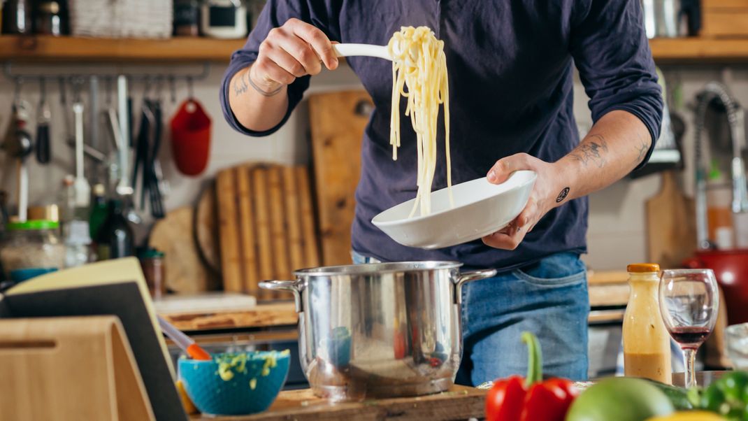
the kitchen utensil @ (381, 326) how wide
(Unit: meters) Tell me briefly.
=> To fit around the kitchen utensil @ (381, 326), the fingers should spread 0.23m.
Give me a length estimate for the cooked spaghetti. (Unit: meters) Tell me briefly.
=> The maximum extent of the cooked spaghetti is roughly 0.32m.
What would you say the width of the wine glass is (meters)? Tell me briefly.
=> Width-wise, the wine glass comes in at 0.09m.
Let me know the length of the glass bottle @ (645, 327). (Unit: meters) Tell me briefly.
=> Lengthwise, the glass bottle @ (645, 327) comes in at around 0.18m.
Edge to edge, how wide is the glass bottle @ (645, 327) (meters)? Tell me briefly.
=> The span of the glass bottle @ (645, 327) from edge to edge is 0.06m.
how long is the thing, the white ceramic bowl @ (461, 217)
(Unit: meters) Tell me briefly.
=> End to end, the white ceramic bowl @ (461, 217) spans about 0.23m.
What length does the blue ceramic bowl @ (235, 381) have (meters)? Tell me briefly.
=> A ruler laid along the blue ceramic bowl @ (235, 381) would read about 0.14m.
The cooked spaghetti — how wide is it in reality (meters)? Tell me briefly.
=> In reality, the cooked spaghetti is 0.10m wide.
